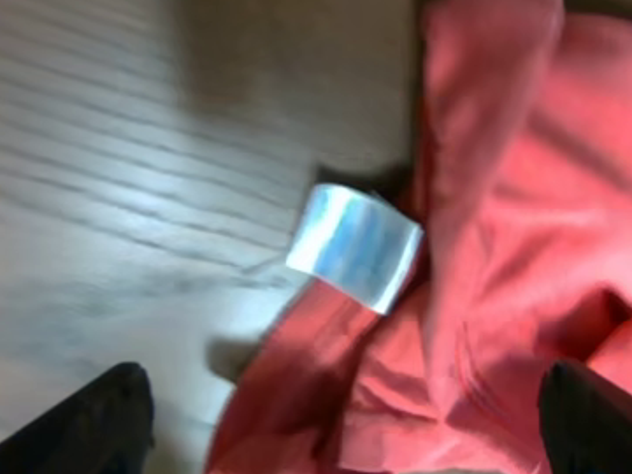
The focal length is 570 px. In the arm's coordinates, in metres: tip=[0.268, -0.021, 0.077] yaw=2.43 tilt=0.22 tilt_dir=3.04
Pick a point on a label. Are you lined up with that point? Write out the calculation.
Label: at (355, 244)
Spot straight below the gripper: (293, 204)
Gap right in the picture ≈ 0.018 m
Gap up in the picture ≈ -0.011 m
Picture right, in the arm's axes = (cos(yaw), sin(yaw)) = (cos(2.43), sin(2.43)) = (-0.757, 0.653)
Picture up, in the arm's axes = (-sin(yaw), cos(yaw)) = (-0.653, -0.757)
Move = gap right * picture right + gap up * picture up = 0.018 * (-0.757, 0.653) + (-0.011) * (-0.653, -0.757) = (-0.006, 0.020) m
Goal = tip + move = (0.268, -0.021) + (-0.006, 0.020) = (0.262, -0.001) m
Distance to move = sqrt((-0.006)^2 + 0.020^2) = 0.021 m
Lined up (within 0.02 m)? 0.021 >= 0.02, so no
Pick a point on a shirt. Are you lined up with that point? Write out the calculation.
Shirt: at (624, 258)
Spot straight below the gripper: (293, 204)
Gap right in the picture ≈ 0.096 m
Gap up in the picture ≈ -0.011 m
Picture right, in the arm's axes = (cos(yaw), sin(yaw)) = (cos(2.43), sin(2.43)) = (-0.757, 0.653)
Picture up, in the arm's axes = (-sin(yaw), cos(yaw)) = (-0.653, -0.757)
Move = gap right * picture right + gap up * picture up = 0.096 * (-0.757, 0.653) + (-0.011) * (-0.653, -0.757) = (-0.065, 0.071) m
Goal = tip + move = (0.268, -0.021) + (-0.065, 0.071) = (0.203, 0.050) m
Distance to move = sqrt((-0.065)^2 + 0.071^2) = 0.096 m
Lined up (within 0.02 m)? 0.096 >= 0.02, so no
